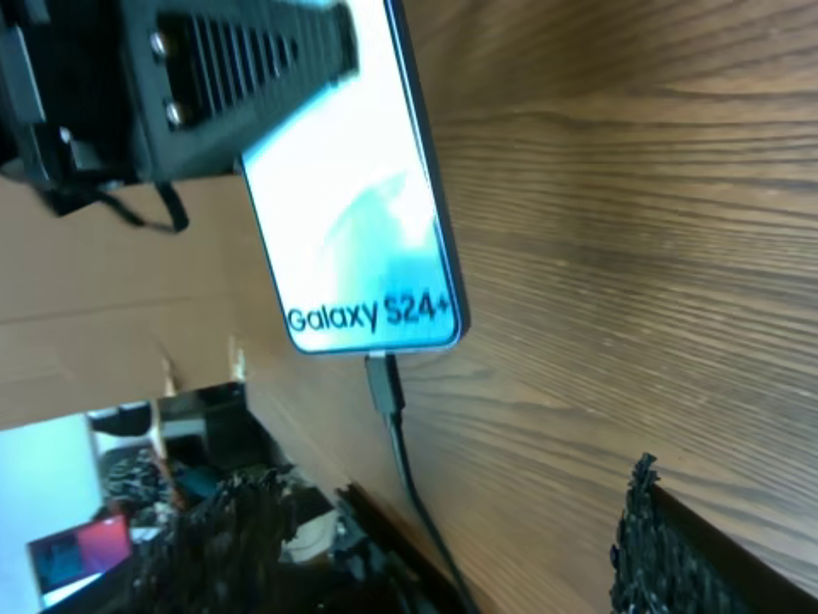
- Relative to where the hand is now, is the phone left or right?
- left
- in gripper-cam coordinates, is the phone an up move or a down move?
- up
- How much more must the gripper move forward for its fingers to be level with the phone?
- approx. 9.8 cm
